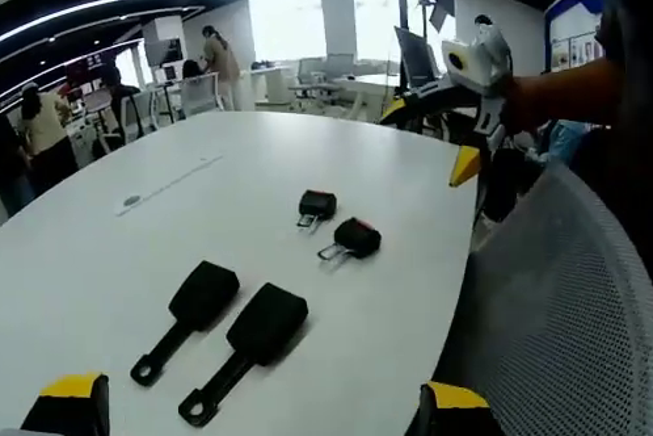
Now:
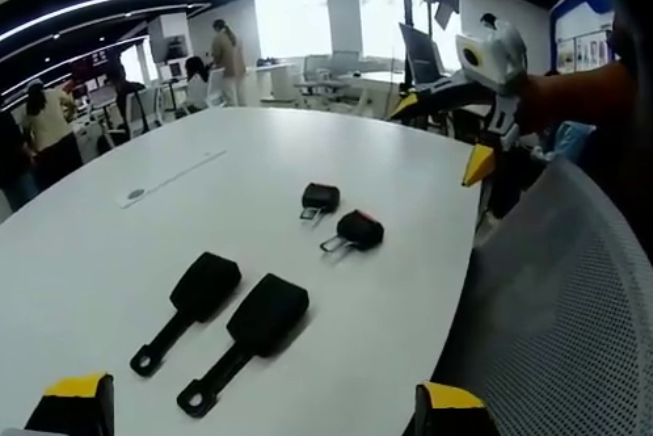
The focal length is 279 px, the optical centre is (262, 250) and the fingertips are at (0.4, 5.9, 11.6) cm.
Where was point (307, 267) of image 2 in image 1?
[305, 275]
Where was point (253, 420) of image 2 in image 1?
[254, 429]
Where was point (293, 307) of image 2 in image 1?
[291, 317]
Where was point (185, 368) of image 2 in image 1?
[185, 377]
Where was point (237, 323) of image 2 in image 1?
[237, 333]
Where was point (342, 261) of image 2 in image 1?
[340, 269]
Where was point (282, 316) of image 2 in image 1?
[281, 325]
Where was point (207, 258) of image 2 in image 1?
[205, 266]
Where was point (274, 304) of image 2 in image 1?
[273, 313]
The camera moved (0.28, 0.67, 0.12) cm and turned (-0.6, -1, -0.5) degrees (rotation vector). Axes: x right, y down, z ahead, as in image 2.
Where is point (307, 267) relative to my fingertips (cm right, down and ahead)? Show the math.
Same point in image 1: (305, 275)
Lens distortion: small
Without the rotation = (305, 275) rotated by (0.6, 1, 0.5) degrees = (310, 273)
Parallax in y = 273 − 267 = 6 px, too small to triangulate
Estimated depth ≈ 32.4 cm
Right of the camera = (x − centre x) × depth ÷ focal length = (307 − 262) × 32.4 ÷ 279 = 5.2 cm
Down from the camera = (y − centre y) × depth ÷ focal length = (267 − 250) × 32.4 ÷ 279 = 2.0 cm
From the fingertips = (right, down, depth) − fingertips = (5.2, 2.0, 32.4) − (0.4, 5.9, 11.6) = (4.8, -3.9, 20.8) cm
Would the fingertips close on that exact spot? no
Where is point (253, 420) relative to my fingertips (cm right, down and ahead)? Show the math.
Same point in image 1: (254, 429)
Lens distortion: too large to triangulate
Estimated depth ≈ 20.3 cm
Right of the camera ≈ -0.7 cm
Down from the camera ≈ 14.3 cm
From the fingertips = (right, down, depth) − fingertips = (-0.7, 14.3, 20.3) − (0.4, 5.9, 11.6) = (-1.1, 8.4, 8.7) cm
Would the fingertips close on that exact spot? no
